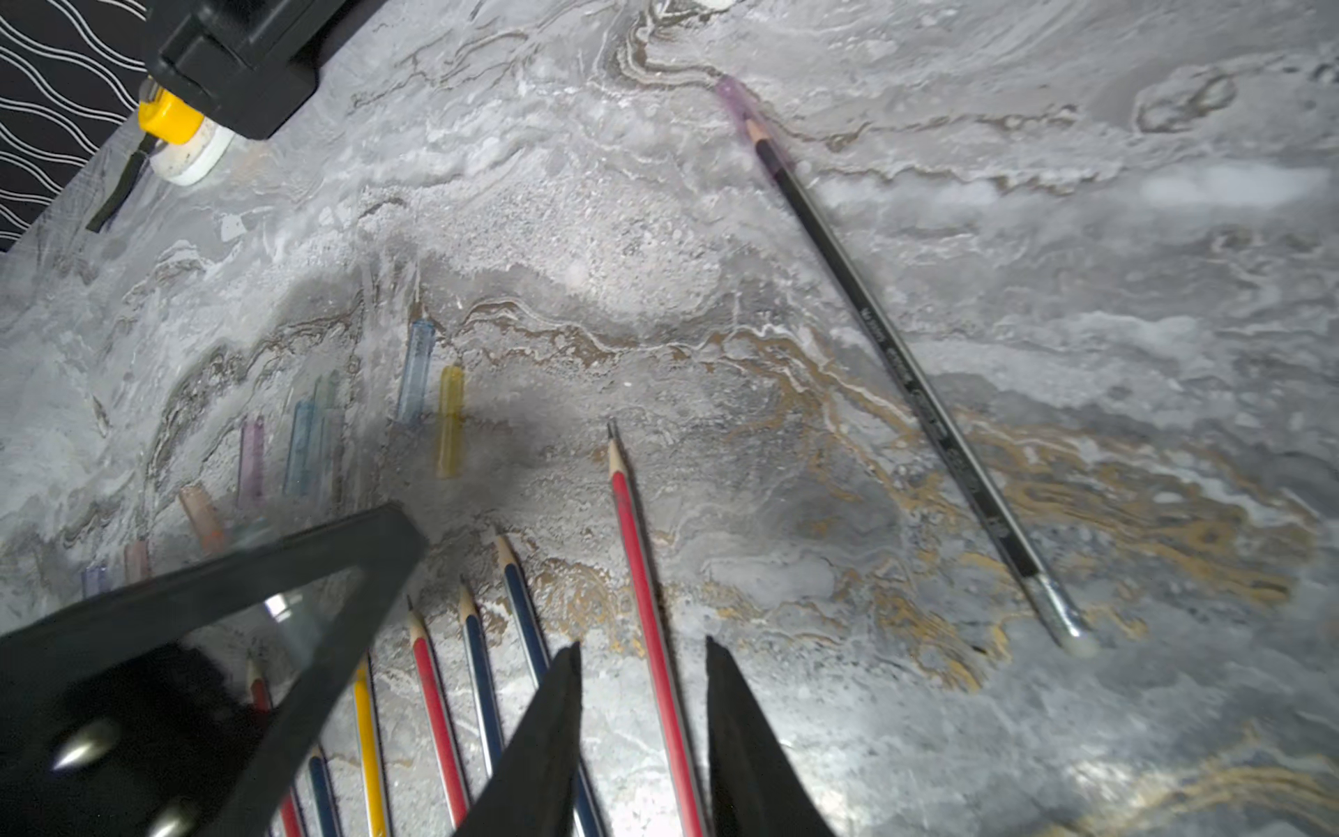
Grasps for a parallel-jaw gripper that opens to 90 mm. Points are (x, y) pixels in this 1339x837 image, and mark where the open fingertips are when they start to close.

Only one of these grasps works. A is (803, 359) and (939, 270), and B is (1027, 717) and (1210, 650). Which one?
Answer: A

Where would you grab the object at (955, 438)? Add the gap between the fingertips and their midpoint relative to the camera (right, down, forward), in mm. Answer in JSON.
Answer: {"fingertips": [[840, 335], [900, 299]], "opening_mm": 20, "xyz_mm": [71, -28, 151]}

